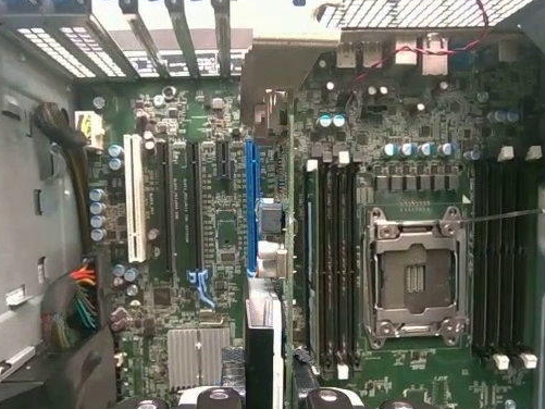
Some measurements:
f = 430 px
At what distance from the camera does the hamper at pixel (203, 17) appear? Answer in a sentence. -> I can't tell, because I don't see any hamper.
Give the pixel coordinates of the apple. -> This photo doesn't show any apple.
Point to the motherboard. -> (225, 224)
